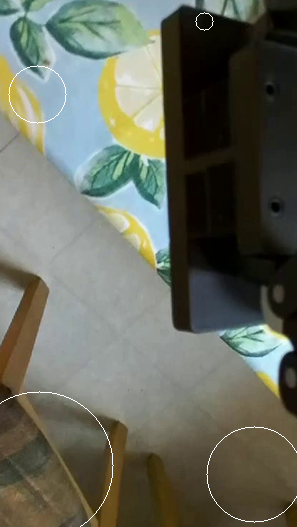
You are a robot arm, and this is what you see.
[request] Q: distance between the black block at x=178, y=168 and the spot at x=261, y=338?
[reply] approx. 9.7 inches
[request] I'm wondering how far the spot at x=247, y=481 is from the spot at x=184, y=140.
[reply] approx. 57.3 inches
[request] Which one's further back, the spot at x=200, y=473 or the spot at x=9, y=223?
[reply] the spot at x=200, y=473
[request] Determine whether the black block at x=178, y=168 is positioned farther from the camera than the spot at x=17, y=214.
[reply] no
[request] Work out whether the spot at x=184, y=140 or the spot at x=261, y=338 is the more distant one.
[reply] the spot at x=261, y=338
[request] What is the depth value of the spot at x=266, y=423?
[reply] approx. 54.4 inches
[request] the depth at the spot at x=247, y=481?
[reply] approx. 56.6 inches
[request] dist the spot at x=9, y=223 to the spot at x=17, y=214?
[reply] approx. 1.1 inches
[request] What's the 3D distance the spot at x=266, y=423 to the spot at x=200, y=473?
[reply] approx. 9.0 inches
